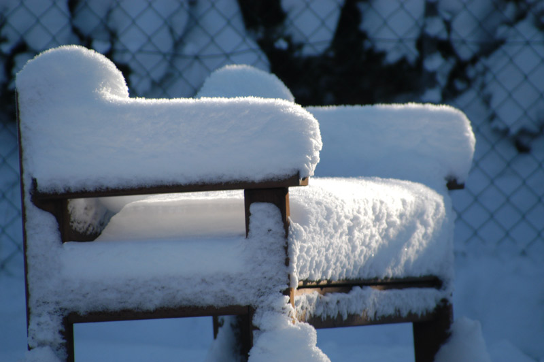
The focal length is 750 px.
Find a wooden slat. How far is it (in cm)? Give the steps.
Position in the image: (166, 189)
Opposite edges: (33, 195), (307, 181)
Size in the image = sqrt((307 - 33)^2 + (195 - 181)^2) = 274 px
Physical size: about 53.1 cm
Distance from the camera = focal length * physical size / size in the image = 750 * 53.1 / 274 = 145.3 cm
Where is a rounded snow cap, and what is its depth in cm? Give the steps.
Position in the image: (71, 75)
Opposite edges: (17, 75), (123, 77)
Size in the image = sqrt((123 - 17)^2 + (77 - 75)^2) = 106 px
Physical size: about 20.9 cm
Distance from the camera = focal length * physical size / size in the image = 750 * 20.9 / 106 = 147.9 cm
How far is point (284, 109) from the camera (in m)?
1.469
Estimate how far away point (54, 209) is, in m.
1.510
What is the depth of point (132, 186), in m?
1.449
